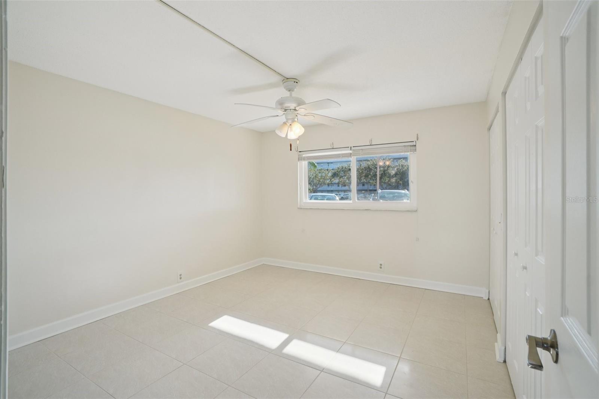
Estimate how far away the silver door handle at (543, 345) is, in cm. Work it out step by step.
Edge pixels: (554, 329), (529, 367)
Actual span ≈ 9.8 cm
Span in pixels = √((554 − 529)² + (367 − 329)²) = 45 px
Focal length ≈ 270 px
Depth = focal length × actual span / span in pixels = 270 × 9.8 / 45 = 58.8 cm
